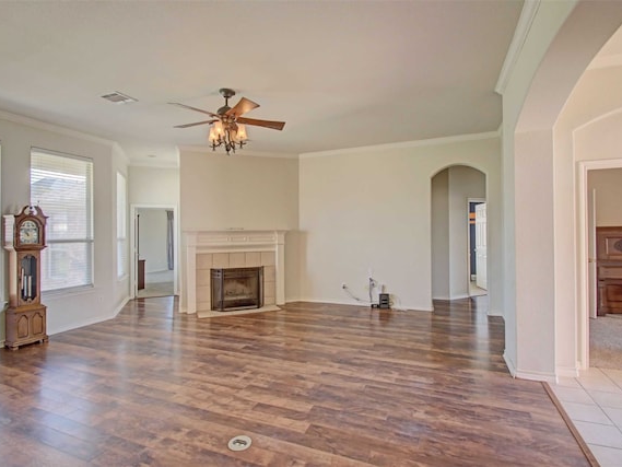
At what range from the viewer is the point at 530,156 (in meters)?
3.29

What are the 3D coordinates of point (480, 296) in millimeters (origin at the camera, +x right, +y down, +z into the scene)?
(3537, 1328, 7477)

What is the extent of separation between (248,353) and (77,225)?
11.5ft

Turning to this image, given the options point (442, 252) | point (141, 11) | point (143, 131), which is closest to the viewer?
point (141, 11)

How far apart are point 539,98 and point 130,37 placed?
10.6 feet

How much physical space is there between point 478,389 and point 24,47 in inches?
189

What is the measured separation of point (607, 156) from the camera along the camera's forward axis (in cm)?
342

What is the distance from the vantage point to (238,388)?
3163 mm

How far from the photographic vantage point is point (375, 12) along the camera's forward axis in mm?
2499

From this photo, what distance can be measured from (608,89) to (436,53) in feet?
5.14

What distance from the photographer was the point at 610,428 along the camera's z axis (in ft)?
8.27

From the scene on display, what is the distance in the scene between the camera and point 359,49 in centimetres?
301

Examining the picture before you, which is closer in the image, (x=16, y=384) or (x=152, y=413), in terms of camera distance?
(x=152, y=413)

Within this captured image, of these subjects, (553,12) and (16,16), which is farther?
(16,16)

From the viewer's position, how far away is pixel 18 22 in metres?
2.55

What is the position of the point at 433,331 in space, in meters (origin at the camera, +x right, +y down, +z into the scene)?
(1.68, 1.36, 4.91)

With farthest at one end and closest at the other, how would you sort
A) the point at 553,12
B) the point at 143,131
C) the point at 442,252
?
the point at 442,252 → the point at 143,131 → the point at 553,12

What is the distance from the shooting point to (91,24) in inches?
102

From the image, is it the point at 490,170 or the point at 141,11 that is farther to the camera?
the point at 490,170

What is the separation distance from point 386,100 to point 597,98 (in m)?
1.97

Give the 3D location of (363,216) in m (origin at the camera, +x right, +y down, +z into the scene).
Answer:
(0.99, -0.33, 6.71)

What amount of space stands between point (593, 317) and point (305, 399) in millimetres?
5296

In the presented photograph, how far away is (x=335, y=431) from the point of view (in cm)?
248
